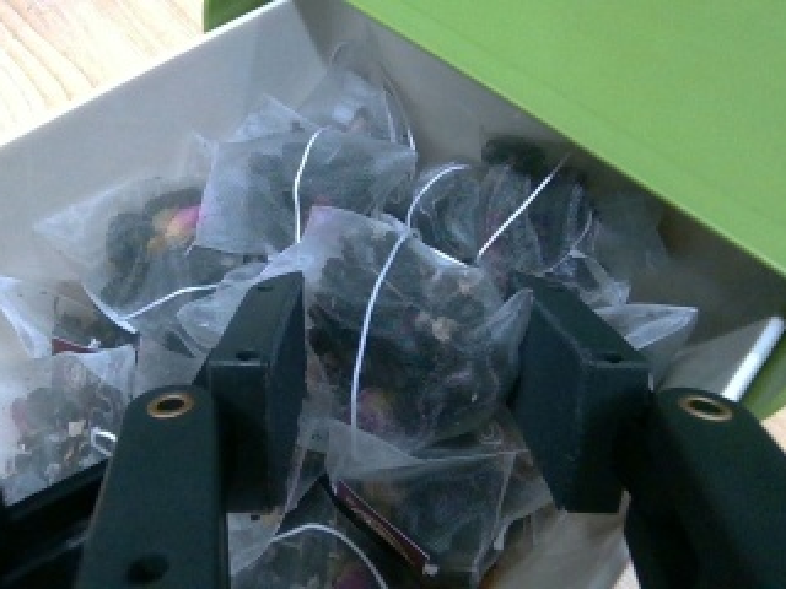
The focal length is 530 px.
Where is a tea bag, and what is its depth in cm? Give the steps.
Position in the image: (288, 173)
Endpoints: (202, 204), (411, 176)
Size in the image = √((411 − 202)² + (204 − 176)²) = 211 px
True size ≈ 5.3 cm
Distance from the camera = focal length × true size / size in the image = 530 × 5.3 / 211 = 13.3 cm
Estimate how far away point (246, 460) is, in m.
0.074
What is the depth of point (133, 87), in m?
0.123
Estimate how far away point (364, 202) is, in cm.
13.0
